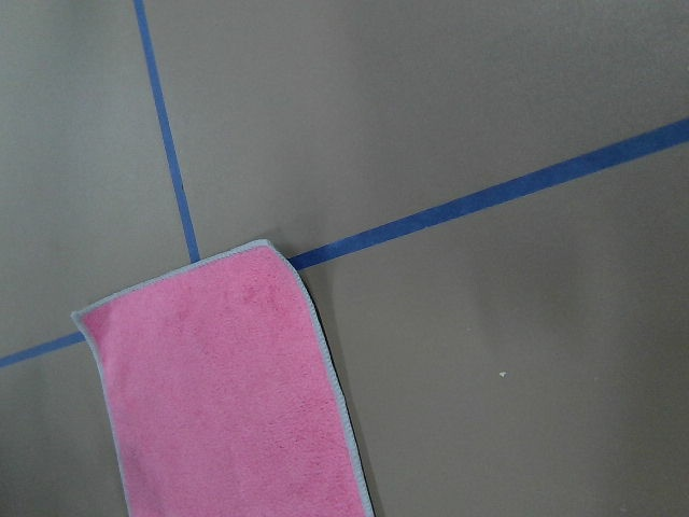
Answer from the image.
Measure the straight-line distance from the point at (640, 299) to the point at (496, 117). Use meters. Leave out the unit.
0.115

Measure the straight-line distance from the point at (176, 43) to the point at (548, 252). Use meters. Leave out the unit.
0.318

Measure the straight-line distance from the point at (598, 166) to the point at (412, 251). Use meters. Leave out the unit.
0.105

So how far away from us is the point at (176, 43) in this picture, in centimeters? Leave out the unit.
38.8

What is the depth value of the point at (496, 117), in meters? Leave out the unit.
0.264

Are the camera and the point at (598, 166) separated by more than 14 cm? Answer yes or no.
Yes.

